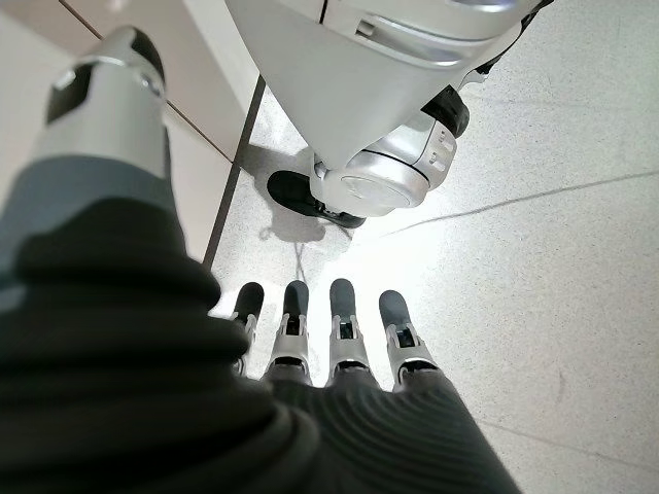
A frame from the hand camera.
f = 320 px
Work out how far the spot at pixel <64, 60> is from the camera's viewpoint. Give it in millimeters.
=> Close to 217mm.
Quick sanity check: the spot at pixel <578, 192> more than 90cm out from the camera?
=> no
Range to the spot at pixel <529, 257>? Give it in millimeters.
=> It's about 589mm away.
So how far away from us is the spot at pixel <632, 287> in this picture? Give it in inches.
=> Close to 22.9in.
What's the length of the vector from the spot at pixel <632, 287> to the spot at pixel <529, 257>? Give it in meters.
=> Looks like 0.182m.
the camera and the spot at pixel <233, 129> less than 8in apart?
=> no
